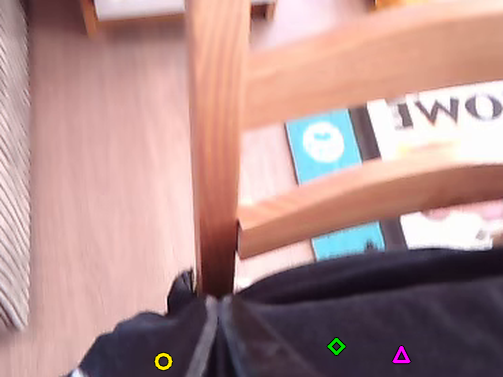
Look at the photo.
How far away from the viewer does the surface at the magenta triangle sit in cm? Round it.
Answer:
39 cm.
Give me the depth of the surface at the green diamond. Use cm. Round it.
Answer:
39 cm.
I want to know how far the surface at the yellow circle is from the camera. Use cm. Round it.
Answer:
10 cm.
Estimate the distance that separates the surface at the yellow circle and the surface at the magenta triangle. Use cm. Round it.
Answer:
32 cm.
